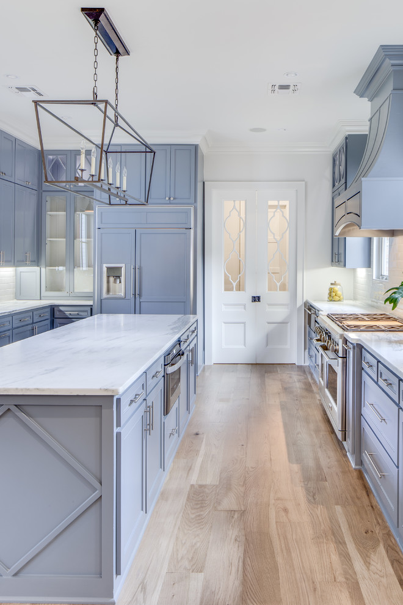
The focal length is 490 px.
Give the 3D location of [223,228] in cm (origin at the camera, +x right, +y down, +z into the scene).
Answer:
(28, -95, 634)

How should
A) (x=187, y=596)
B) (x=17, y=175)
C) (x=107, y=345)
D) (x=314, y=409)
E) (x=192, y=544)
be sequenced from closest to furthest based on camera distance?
(x=187, y=596) → (x=192, y=544) → (x=107, y=345) → (x=314, y=409) → (x=17, y=175)

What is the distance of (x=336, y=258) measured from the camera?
585 cm

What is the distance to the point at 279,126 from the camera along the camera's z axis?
17.4 feet

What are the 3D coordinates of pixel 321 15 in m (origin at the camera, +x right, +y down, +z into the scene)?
(0.72, -1.72, 2.93)

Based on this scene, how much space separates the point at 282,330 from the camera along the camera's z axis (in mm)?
6398

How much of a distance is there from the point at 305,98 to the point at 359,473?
3203 mm

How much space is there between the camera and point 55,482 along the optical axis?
1.86 m

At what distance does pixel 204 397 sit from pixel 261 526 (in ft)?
7.99

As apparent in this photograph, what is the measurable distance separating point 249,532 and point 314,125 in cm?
428

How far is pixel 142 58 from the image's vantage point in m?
3.58

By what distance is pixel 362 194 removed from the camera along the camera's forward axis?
3340 millimetres

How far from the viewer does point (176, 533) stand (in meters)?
2.45

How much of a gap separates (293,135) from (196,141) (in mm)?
1132

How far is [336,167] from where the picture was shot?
589 cm

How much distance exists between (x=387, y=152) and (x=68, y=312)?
4.00 metres

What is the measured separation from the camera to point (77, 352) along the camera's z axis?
2.62m

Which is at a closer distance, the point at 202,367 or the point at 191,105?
the point at 191,105

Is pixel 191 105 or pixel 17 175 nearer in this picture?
pixel 191 105

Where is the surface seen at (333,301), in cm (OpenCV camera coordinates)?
(158, -1, 585)

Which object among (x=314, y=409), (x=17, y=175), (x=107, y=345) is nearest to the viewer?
(x=107, y=345)

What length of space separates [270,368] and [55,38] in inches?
171

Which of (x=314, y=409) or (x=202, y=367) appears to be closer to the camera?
(x=314, y=409)
